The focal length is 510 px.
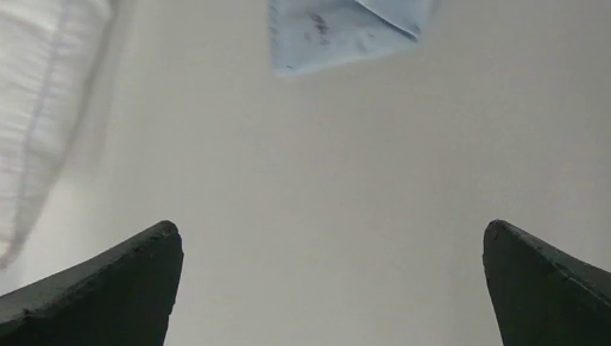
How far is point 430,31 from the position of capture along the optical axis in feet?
1.285

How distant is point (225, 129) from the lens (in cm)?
45.3

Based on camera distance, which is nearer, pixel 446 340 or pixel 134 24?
pixel 446 340

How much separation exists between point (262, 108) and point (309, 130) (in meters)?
0.049

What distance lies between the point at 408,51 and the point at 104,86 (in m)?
0.300

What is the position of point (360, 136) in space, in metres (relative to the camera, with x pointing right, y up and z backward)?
(0.044, 0.029, -0.404)

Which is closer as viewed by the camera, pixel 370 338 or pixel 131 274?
pixel 131 274

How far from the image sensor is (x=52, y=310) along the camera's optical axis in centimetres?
8.7

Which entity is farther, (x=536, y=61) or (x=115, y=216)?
(x=115, y=216)

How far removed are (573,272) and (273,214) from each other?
33.8cm

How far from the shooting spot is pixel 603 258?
0.332m

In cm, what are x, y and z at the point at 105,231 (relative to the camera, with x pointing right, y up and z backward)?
(-18.9, -5.5, -49.5)

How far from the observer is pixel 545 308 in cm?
10.3

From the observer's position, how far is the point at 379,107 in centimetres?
40.0

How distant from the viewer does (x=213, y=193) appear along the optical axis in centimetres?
45.1

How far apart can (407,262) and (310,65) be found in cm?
17.5

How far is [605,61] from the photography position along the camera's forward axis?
341mm

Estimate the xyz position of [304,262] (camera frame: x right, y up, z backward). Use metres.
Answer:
(0.000, -0.072, -0.413)

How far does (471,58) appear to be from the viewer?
0.378 m

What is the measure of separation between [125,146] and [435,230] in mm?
300

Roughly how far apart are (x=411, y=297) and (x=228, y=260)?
15.7 cm

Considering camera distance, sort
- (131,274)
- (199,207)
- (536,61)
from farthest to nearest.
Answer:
1. (199,207)
2. (536,61)
3. (131,274)

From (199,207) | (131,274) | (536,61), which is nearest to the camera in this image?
(131,274)
